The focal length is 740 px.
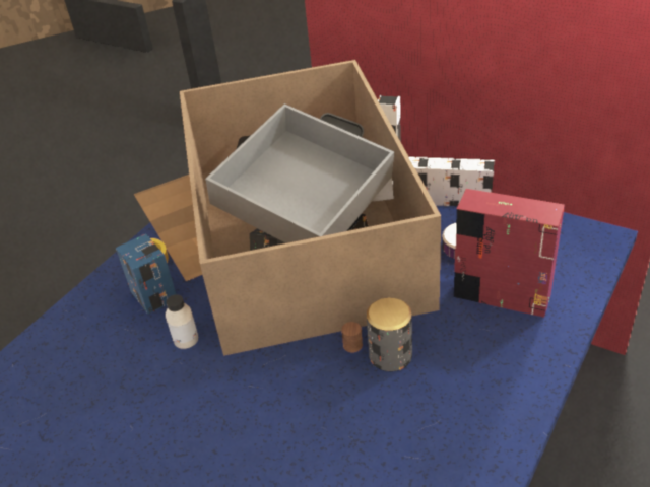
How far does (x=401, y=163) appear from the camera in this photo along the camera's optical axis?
139.4 cm

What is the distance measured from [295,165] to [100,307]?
47.2cm

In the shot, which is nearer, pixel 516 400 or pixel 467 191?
pixel 516 400

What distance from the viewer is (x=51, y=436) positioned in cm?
121.9

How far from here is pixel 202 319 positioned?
1.400 meters

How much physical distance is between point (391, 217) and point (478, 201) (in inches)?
13.37

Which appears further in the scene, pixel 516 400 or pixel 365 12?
pixel 365 12

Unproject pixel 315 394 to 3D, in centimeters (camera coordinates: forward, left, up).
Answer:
(124.1, 1.6, -25.2)

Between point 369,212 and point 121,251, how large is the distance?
52.8 centimetres

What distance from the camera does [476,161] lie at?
1.550 metres

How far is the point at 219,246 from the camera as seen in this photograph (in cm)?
155.7

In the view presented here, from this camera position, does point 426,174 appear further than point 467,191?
Yes

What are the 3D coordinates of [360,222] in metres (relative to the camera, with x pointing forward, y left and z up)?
(1.399, -0.066, 0.039)

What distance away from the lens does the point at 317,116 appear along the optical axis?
1741mm

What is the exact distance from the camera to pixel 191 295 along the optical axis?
145.2 centimetres

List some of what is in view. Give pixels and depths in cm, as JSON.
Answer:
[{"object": "box", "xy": [506, 251], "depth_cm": 126.9}, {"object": "bin", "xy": [300, 178], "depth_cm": 141.3}, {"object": "can", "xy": [389, 334], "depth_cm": 120.0}]

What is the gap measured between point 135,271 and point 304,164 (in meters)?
0.376

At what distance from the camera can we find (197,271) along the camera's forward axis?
1505 mm
